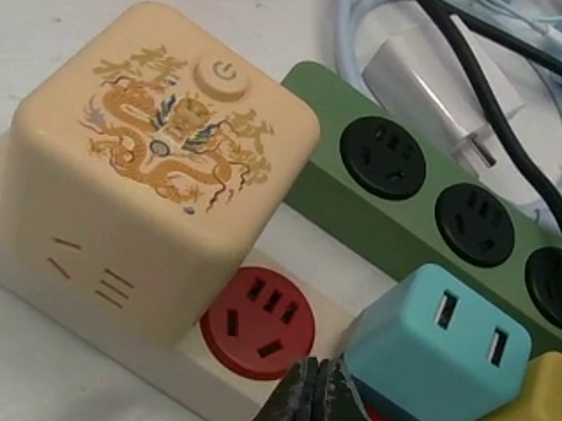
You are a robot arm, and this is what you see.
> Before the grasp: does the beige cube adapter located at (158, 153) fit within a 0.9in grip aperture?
nope
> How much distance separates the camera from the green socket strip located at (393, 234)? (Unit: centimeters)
26.0
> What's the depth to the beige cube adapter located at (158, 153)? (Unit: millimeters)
153
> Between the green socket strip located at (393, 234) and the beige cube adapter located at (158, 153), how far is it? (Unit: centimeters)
12.3
